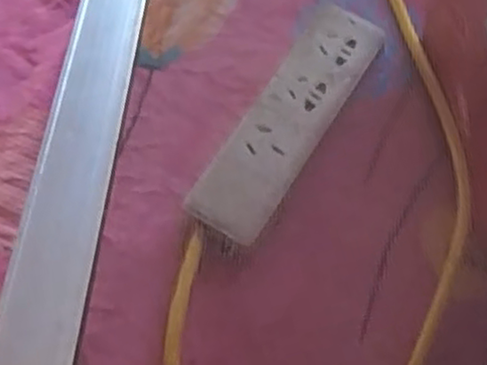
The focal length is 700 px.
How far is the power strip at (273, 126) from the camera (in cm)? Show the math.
Endpoints: (357, 15), (214, 232)
Actual span ≈ 18.1 cm
Span in pixels = √((357 - 214)² + (232 - 15)²) = 260 px
Depth = focal length · actual span / span in pixels = 700 · 18.1 / 260 = 48.7 cm
